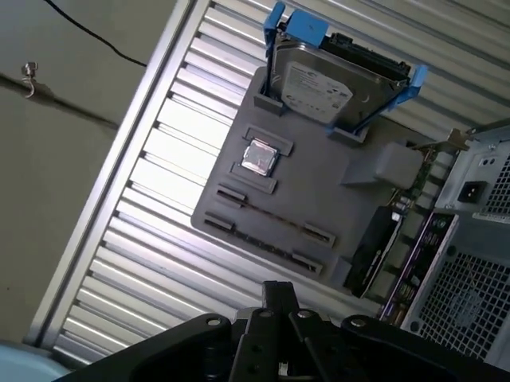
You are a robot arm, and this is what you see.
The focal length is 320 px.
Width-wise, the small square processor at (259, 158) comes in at 37 mm.
